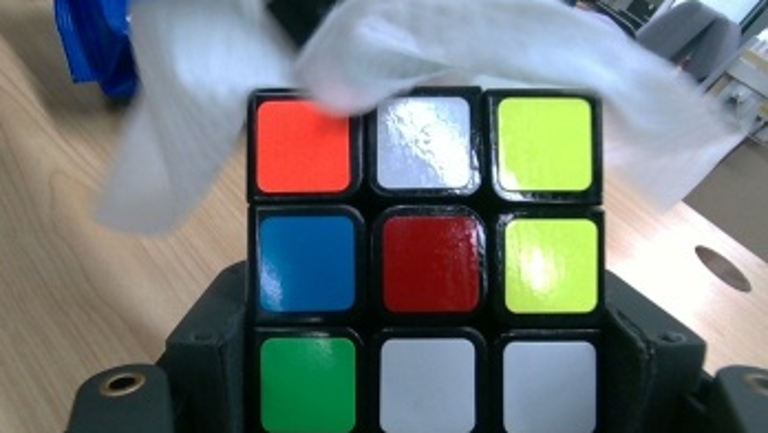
**Question:** Determine the physical width of the cube located at <424, 266>.
**Answer:** about 1.6 cm

